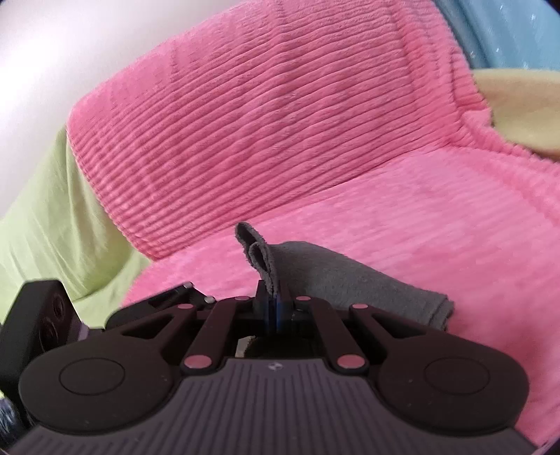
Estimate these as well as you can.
pixel (454, 228) z-depth - 24.6 cm.
distance from camera to pixel (135, 164) - 44.1 cm.
pixel (465, 272) depth from viewpoint - 19.7 cm.
which farther pixel (305, 316) vs pixel (455, 139) - Pixel (455, 139).
pixel (454, 228) → pixel (455, 139) length - 27.5 cm.
sensor-to-pixel (137, 146) distance - 42.8 cm.
viewer distance to pixel (132, 209) - 47.9 cm.
